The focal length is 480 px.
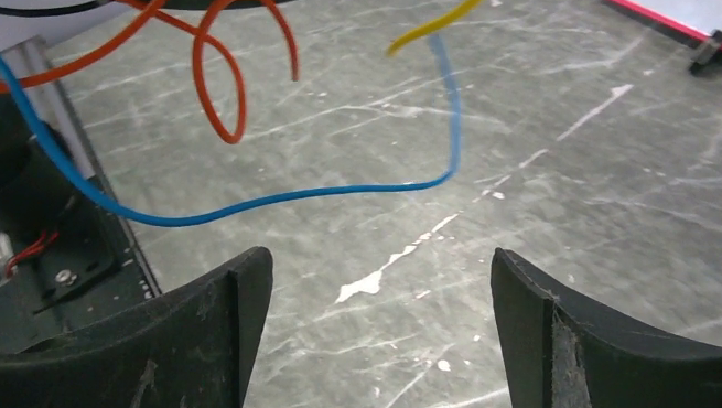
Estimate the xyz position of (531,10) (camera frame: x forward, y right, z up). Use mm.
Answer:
(499, 184, 208)

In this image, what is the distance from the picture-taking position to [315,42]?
1.728 feet

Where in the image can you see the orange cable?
(221, 62)

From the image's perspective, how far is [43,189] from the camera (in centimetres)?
40.6

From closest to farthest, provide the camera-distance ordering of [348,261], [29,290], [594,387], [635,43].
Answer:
1. [594,387]
2. [348,261]
3. [29,290]
4. [635,43]

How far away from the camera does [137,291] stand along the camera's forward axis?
1.267 feet

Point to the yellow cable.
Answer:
[466,8]

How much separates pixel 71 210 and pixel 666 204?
0.490 m

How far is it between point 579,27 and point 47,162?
511 mm

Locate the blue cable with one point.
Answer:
(288,199)

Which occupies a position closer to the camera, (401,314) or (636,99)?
(401,314)

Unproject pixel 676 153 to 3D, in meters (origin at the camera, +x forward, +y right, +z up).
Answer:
(0.370, 0.258, 0.041)

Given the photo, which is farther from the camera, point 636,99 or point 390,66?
point 390,66

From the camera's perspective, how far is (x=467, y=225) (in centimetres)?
36.7

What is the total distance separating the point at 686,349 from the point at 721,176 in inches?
14.61

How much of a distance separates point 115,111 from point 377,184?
303 mm

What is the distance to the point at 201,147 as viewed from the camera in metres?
0.465

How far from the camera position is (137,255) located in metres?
0.407

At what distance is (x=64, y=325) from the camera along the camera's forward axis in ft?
1.231

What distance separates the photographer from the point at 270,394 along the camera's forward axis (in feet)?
1.060
